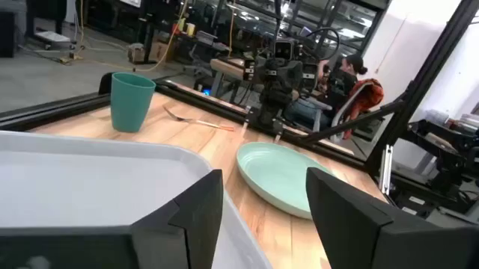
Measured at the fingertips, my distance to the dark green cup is sixteen inches.
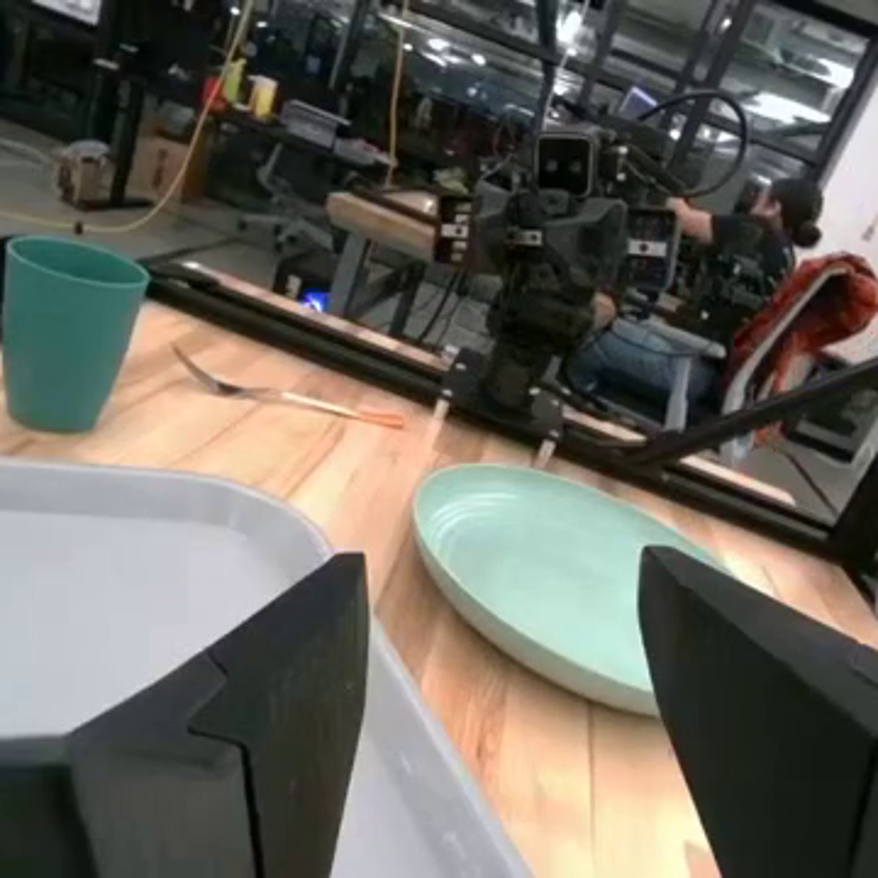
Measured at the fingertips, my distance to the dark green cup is sixteen inches.
